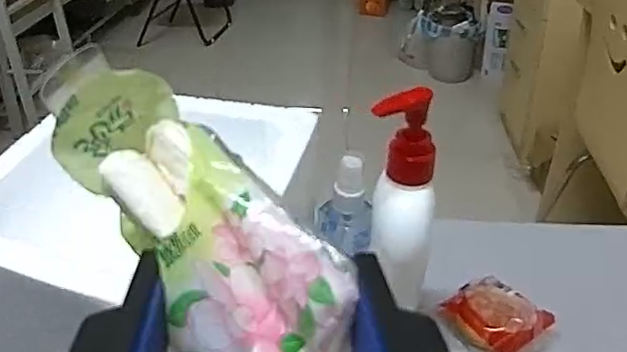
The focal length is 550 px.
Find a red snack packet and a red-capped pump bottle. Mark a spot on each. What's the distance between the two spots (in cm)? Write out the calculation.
Red snack packet: pixel (494, 318), depth ≈ 35.6 cm
Red-capped pump bottle: pixel (404, 200), depth ≈ 29.7 cm
Gap across the image ≈ 13.3 cm
Depth gap = 35.6 - 29.7 = 5.9 cm
Distance = sqrt(gap across the image^2 + depth gap^2) = sqrt(13.3^2 + 5.9^2) = 14.5 cm
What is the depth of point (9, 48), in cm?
174.6
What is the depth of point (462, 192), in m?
1.755
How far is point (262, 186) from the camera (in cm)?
12.7
